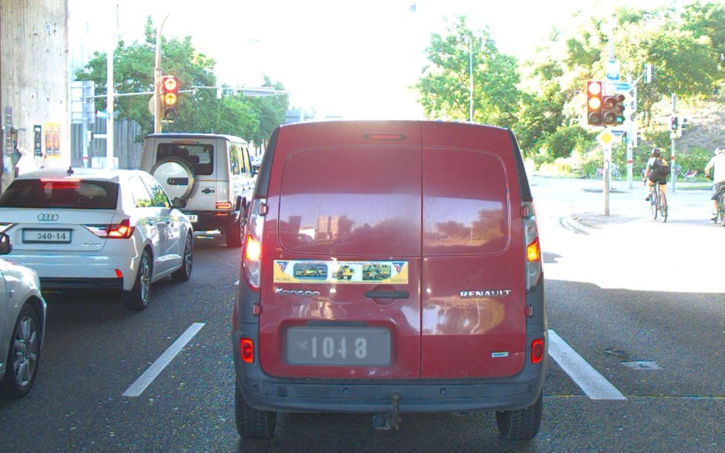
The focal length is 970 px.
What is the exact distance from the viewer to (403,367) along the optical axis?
200 inches

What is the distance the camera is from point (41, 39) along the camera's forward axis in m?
18.4

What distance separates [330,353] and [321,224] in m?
0.63

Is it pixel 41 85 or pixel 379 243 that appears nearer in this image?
pixel 379 243

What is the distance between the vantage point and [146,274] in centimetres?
1021

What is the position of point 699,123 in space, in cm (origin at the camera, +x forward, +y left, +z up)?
(6892, -2419, 699)

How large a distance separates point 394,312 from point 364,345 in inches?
9.0

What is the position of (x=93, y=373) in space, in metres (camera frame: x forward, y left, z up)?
(7.32, 1.98, -1.03)

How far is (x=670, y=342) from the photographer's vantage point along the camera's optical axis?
344 inches

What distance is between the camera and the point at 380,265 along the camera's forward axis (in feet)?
16.7

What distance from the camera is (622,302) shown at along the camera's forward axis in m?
11.1

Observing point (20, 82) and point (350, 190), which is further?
point (20, 82)

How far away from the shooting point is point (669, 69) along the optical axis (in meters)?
68.4

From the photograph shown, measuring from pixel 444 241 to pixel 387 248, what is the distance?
0.30 m

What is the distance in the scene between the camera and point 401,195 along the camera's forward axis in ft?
16.7

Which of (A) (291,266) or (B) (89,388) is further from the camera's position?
(B) (89,388)

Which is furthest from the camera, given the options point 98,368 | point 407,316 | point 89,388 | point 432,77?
point 432,77

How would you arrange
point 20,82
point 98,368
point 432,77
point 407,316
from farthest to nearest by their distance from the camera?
point 432,77, point 20,82, point 98,368, point 407,316

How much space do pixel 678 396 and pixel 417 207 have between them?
9.01 feet

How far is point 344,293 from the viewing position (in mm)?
5116

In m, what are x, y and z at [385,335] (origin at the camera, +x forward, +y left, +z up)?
(5.06, -0.12, -0.53)

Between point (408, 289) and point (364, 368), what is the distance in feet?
1.46

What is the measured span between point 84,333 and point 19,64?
9.84 metres
